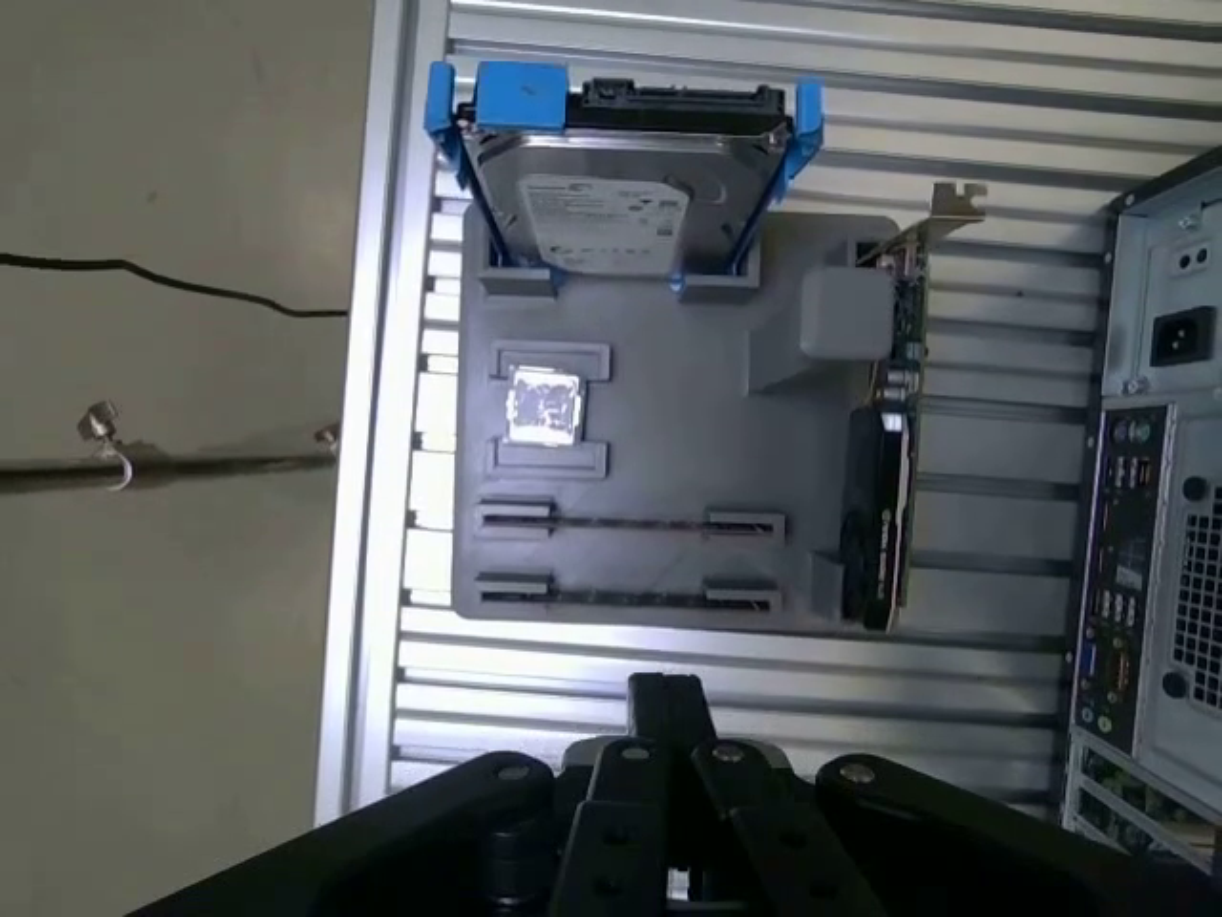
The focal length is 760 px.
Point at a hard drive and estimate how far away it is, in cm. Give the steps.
Position in the image: (613, 180)
Edges: (451, 161), (786, 185)
Span in pixels = √((786 − 451)² + (185 − 161)²) = 336 px
Real span ≈ 11.0 cm
Distance = focal length × real span / span in pixels = 760 × 11.0 / 336 = 24.9 cm
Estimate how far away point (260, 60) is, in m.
1.147
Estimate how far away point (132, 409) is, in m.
1.172
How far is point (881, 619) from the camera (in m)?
0.305
